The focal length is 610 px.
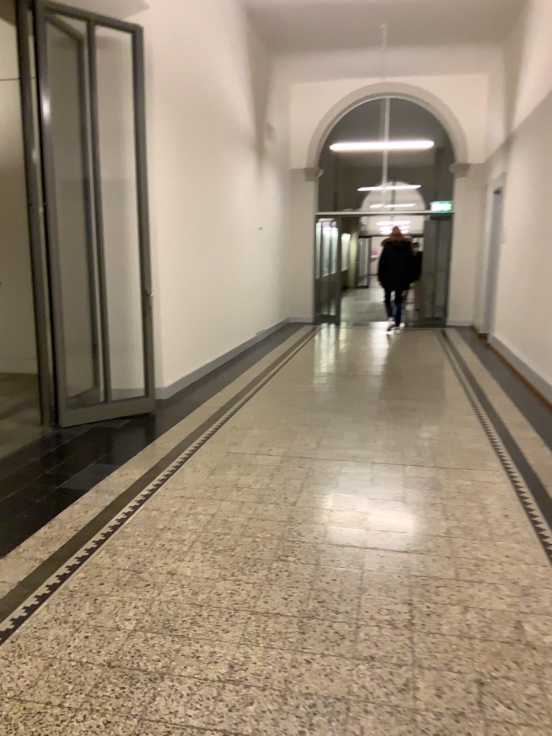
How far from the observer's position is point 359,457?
4.11 metres

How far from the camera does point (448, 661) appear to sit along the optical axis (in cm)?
207

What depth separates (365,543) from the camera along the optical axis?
114 inches

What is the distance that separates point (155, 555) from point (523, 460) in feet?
8.35

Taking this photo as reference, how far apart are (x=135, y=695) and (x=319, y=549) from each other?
115 cm

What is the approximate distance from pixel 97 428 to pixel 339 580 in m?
2.76

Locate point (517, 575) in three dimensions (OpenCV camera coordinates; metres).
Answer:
(1.04, 0.92, 2.62)

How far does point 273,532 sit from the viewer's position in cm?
303

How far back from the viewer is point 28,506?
328 cm

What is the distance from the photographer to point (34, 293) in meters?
4.62

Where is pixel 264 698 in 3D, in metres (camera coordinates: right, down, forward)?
(-0.03, 1.04, 1.89)

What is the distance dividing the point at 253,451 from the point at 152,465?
27.9 inches

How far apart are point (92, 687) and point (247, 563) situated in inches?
35.9

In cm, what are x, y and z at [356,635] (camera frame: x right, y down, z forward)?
(29, 99, 221)

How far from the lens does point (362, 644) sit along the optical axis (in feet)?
7.09

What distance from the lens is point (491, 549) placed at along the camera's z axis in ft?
9.34

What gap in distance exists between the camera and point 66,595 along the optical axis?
2455 mm

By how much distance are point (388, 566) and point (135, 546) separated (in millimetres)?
1166
